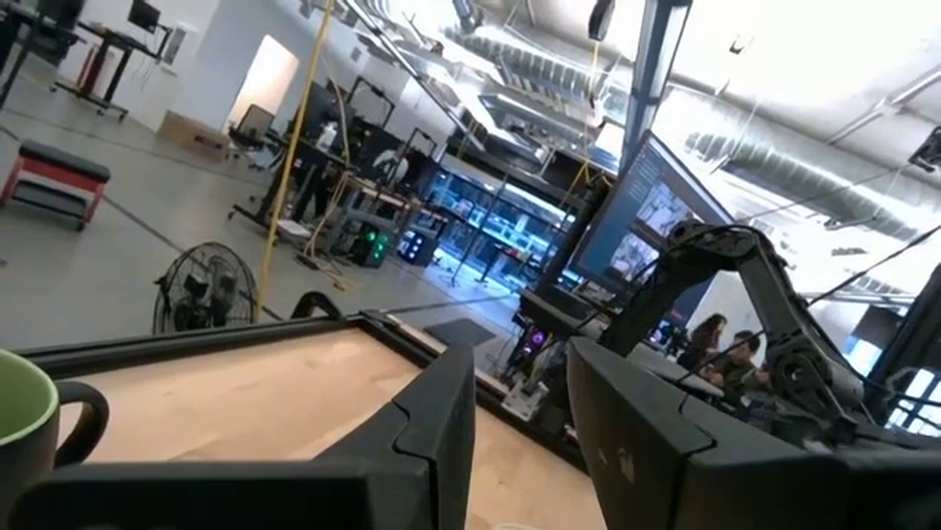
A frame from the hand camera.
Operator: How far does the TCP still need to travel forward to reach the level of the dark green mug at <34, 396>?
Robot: Approximately 8.5 centimeters
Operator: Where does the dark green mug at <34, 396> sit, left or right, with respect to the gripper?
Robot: Left
